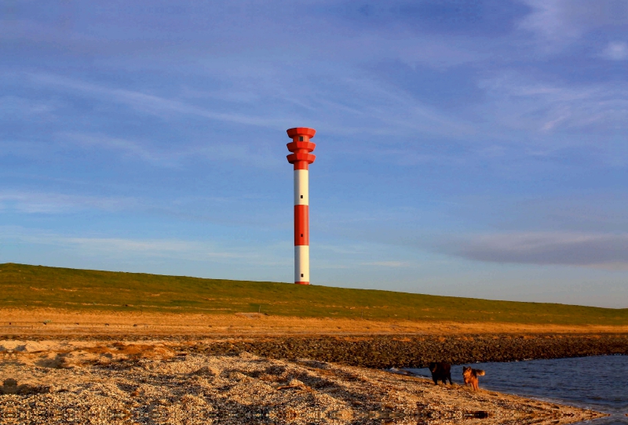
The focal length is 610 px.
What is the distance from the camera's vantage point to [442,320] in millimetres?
65125

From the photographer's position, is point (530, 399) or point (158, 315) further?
point (158, 315)

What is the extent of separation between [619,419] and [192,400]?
12768 mm

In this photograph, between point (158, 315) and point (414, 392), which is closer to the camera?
point (414, 392)

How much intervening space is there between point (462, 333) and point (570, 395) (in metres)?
30.3

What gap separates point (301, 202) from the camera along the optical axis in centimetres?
7425

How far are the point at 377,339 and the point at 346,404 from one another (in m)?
25.0

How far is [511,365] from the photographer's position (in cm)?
3241

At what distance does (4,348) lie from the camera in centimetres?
2445

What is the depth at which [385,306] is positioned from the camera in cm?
7331

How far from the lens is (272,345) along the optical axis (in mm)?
33438

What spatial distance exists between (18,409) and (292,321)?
39164mm

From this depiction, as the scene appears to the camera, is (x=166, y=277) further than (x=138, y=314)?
Yes

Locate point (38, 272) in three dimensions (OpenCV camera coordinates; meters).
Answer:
(-28.26, 6.17, 62.75)

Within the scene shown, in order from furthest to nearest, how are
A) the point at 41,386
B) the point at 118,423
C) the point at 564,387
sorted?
1. the point at 564,387
2. the point at 41,386
3. the point at 118,423

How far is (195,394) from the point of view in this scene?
54.4ft

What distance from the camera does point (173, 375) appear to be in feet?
63.8

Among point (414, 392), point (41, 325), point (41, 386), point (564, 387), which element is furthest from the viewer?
point (41, 325)

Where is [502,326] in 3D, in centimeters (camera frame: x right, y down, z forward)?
(2010, 1221, 6531)

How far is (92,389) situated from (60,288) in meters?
44.3

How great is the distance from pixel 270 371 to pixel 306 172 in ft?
182

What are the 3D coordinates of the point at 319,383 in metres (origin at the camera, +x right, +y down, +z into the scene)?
(0.19, 5.40, 19.33)

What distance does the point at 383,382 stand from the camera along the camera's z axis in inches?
827
